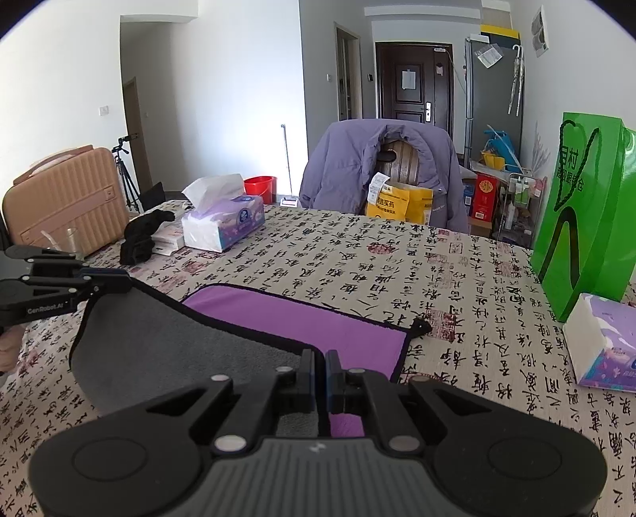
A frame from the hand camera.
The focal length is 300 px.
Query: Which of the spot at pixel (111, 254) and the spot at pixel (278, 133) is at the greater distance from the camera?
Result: spot at pixel (278, 133)
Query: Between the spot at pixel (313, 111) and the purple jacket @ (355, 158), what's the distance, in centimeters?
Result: 208.1
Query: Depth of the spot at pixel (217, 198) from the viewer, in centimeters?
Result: 49.0
